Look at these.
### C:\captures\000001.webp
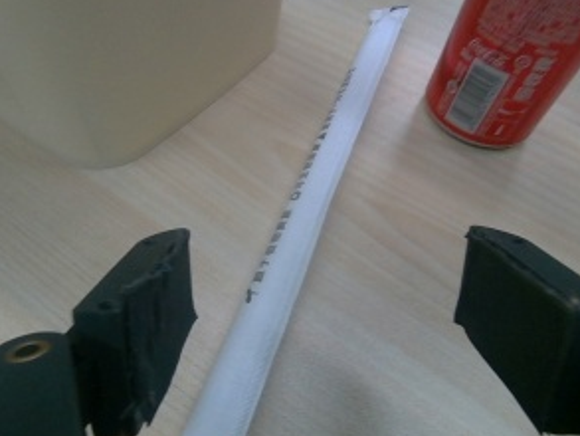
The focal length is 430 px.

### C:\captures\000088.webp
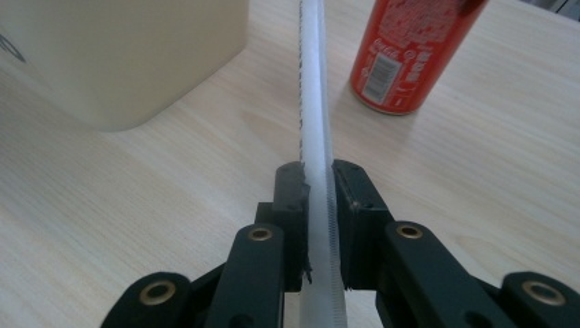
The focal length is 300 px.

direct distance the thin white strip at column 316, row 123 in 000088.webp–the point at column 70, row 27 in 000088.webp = 108 millimetres
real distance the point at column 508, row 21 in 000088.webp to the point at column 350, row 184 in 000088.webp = 348 millimetres
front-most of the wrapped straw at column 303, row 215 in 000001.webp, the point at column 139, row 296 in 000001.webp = the point at column 139, row 296 in 000001.webp
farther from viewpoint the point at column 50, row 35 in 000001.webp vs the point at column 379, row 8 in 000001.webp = the point at column 379, row 8 in 000001.webp
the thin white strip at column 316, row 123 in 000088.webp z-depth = 110 millimetres
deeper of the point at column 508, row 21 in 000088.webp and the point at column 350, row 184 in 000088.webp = the point at column 508, row 21 in 000088.webp
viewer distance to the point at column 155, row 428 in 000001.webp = 131 millimetres
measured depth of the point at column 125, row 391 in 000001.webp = 67 millimetres
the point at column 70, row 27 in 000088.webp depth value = 121 millimetres
